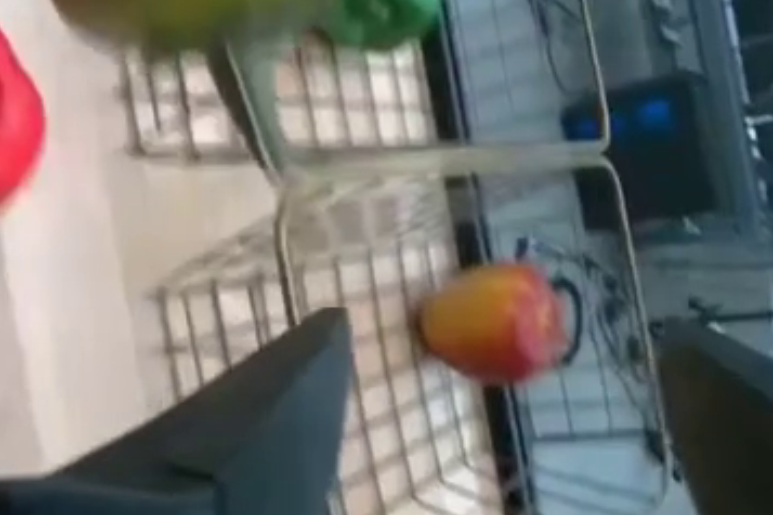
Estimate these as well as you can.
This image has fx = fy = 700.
With the gripper fingers opening to 4.5 cm, is the apple located at x=490, y=319 narrow enough to fit between them?
Nope.

Measured from the camera's view, what's the offset of the apple located at x=490, y=319 from the green pepper located at x=384, y=16 in left/right, up/down and forward/back?
Right: 6.2 cm / down: 17.5 cm / forward: 1.5 cm.

